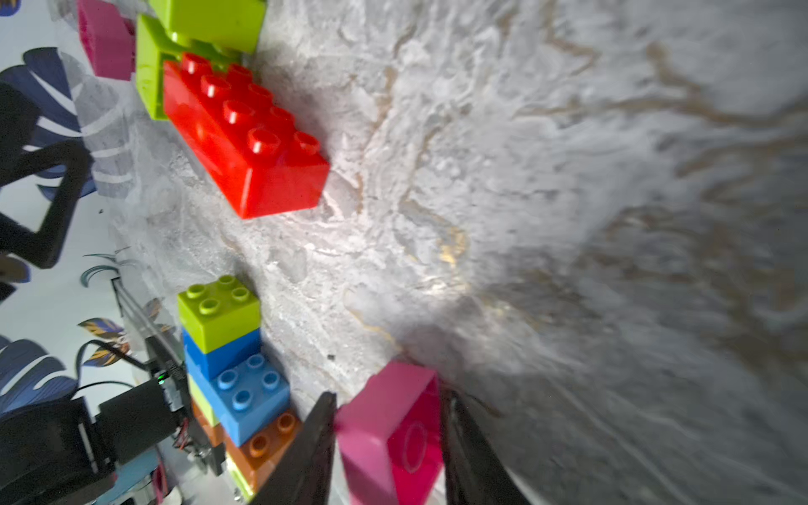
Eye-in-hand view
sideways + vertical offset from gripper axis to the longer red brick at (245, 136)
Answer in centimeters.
Left by 4.7 centimetres; up by 7.7 centimetres.

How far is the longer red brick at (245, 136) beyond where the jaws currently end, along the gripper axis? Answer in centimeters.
3.2 centimetres.

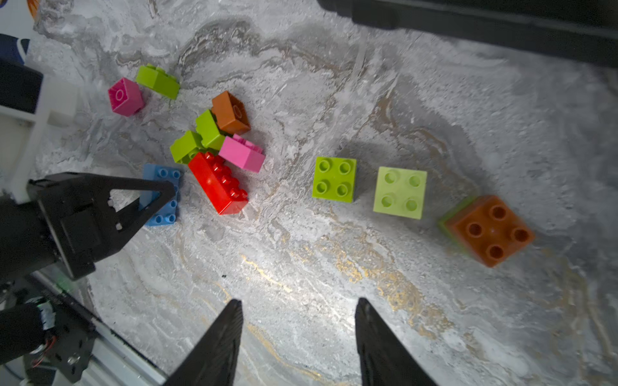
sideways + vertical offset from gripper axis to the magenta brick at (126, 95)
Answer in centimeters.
Left by 22.1 centimetres; up by 6.4 centimetres.

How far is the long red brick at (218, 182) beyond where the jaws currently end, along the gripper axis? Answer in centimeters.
12.7 centimetres.

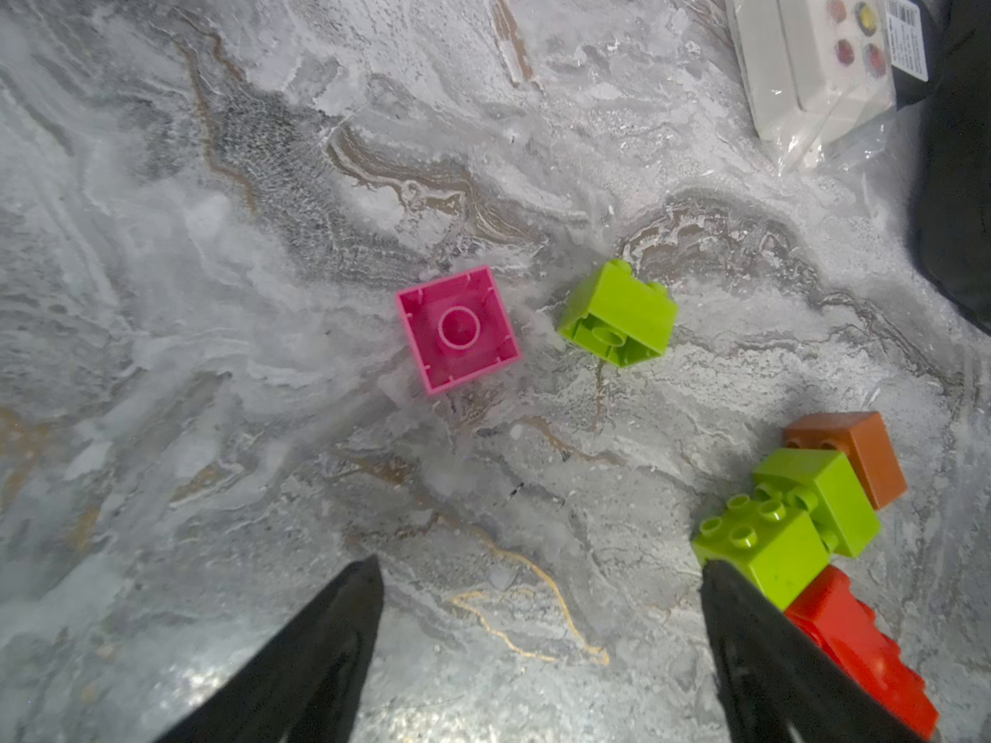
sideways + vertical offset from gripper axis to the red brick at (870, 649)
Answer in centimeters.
Right by 12.0 centimetres; down by 7.1 centimetres.

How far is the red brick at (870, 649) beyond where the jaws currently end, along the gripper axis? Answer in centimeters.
2.7 centimetres.

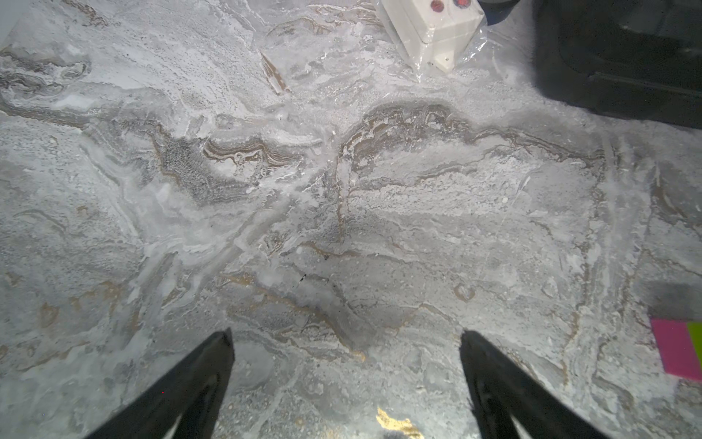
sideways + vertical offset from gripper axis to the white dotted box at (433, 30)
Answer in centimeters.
Right by 7.1 centimetres; up by 11.8 centimetres.

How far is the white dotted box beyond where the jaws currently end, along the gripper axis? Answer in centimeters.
17.7 centimetres.

